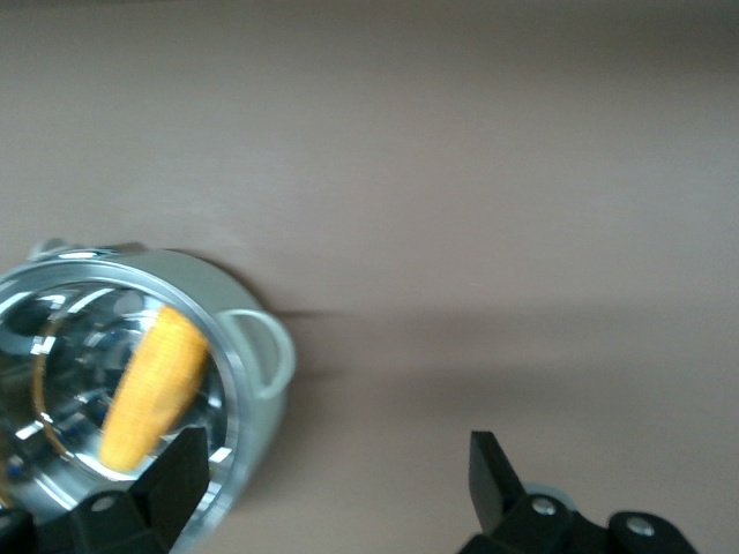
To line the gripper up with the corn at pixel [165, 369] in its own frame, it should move 16 cm left and 4 cm down.
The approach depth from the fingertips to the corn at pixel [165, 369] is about 21 cm.
